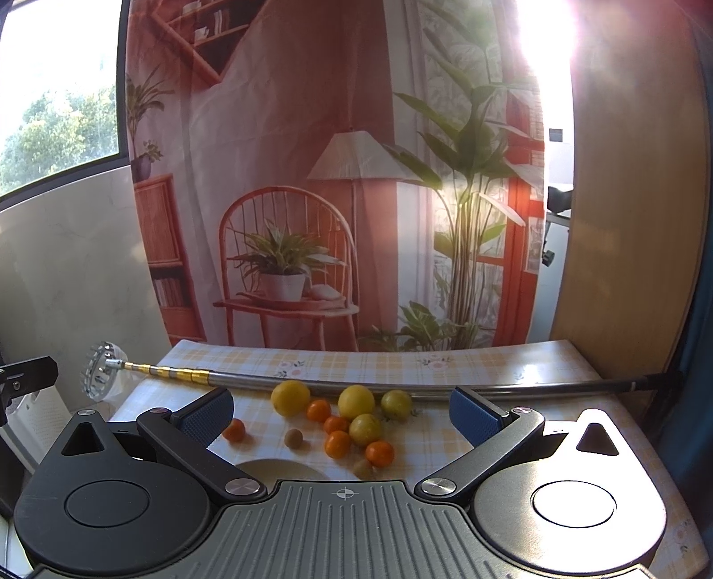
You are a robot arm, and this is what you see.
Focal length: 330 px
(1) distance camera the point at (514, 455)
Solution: The camera is 6.8 centimetres from the point at (514, 455).
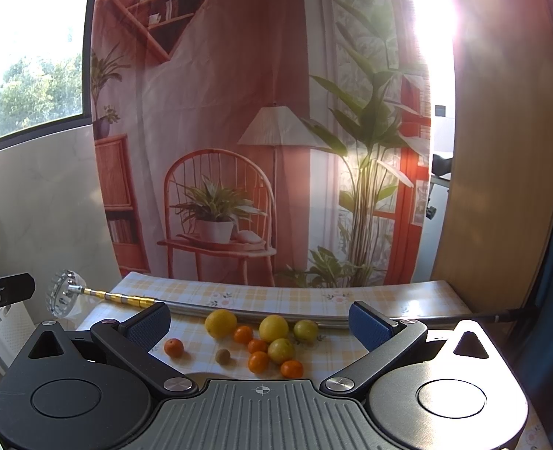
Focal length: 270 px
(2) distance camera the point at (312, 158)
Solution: The camera is 81.3 centimetres from the point at (312, 158).
